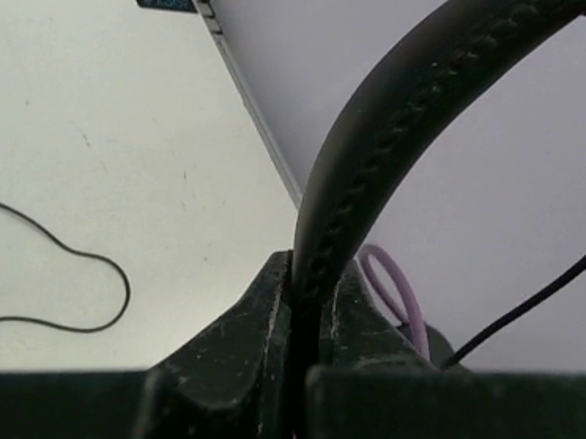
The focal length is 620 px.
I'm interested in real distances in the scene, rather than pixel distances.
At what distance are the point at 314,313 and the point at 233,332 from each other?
0.02 meters

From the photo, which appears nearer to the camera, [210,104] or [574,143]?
[574,143]

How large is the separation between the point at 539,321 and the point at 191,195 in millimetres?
469

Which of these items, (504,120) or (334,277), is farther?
(504,120)

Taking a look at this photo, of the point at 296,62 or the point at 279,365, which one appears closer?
the point at 279,365

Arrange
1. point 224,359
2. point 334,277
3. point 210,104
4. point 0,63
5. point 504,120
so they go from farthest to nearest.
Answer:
point 210,104 → point 504,120 → point 0,63 → point 334,277 → point 224,359

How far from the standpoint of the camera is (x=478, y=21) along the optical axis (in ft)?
0.30

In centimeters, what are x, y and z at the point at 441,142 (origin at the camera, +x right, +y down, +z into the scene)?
(19.9, -10.3, 81.2)

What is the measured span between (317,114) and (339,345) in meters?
0.85

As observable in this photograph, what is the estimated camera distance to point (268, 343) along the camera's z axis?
0.303 feet

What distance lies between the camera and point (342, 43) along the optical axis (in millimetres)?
873

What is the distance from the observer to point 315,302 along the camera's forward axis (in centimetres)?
11.0

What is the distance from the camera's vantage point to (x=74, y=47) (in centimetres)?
74.0

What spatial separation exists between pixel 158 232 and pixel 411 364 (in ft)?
2.13

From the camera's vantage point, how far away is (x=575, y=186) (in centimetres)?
71.7

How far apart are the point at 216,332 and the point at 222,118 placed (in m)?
0.79

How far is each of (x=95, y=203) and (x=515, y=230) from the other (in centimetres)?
50.5

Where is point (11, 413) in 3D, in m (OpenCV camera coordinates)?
(-0.015, 0.011, 0.035)

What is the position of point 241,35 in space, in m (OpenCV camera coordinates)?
(-0.080, -0.292, 0.978)

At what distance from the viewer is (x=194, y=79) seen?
0.86 metres

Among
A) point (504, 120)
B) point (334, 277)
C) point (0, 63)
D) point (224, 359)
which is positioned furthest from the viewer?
point (504, 120)

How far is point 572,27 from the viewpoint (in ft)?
2.25

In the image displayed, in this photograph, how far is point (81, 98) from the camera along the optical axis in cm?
71.6
